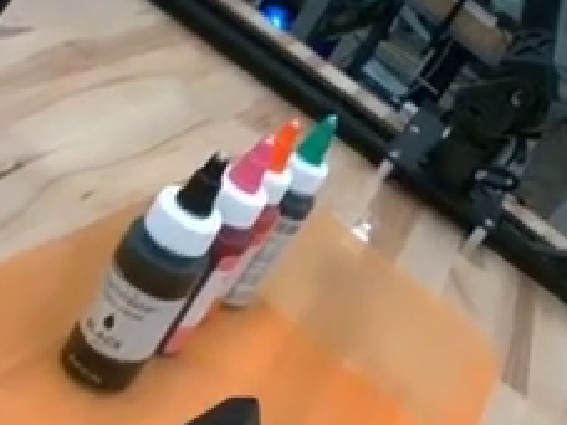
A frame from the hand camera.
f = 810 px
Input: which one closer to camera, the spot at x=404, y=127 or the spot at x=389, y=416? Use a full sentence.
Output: Between the spot at x=404, y=127 and the spot at x=389, y=416, the one more in the foreground is the spot at x=389, y=416.
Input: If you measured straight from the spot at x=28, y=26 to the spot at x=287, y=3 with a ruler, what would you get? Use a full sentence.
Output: The straight-line distance between the spot at x=28, y=26 and the spot at x=287, y=3 is 219.5cm.
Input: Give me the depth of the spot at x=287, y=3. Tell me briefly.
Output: The camera is separated from the spot at x=287, y=3 by 274.5cm.
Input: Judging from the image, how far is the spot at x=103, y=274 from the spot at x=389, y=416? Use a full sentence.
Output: The direct distance between the spot at x=103, y=274 and the spot at x=389, y=416 works out to 20.4cm.
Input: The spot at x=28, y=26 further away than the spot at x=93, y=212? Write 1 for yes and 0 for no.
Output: 1
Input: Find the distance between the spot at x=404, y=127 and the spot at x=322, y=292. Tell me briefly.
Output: The spot at x=404, y=127 and the spot at x=322, y=292 are 39.5cm apart.
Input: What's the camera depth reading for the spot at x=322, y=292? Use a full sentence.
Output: The spot at x=322, y=292 has a depth from the camera of 49.0cm.
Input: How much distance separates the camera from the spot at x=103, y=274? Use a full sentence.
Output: The distance from the camera to the spot at x=103, y=274 is 35.7cm.
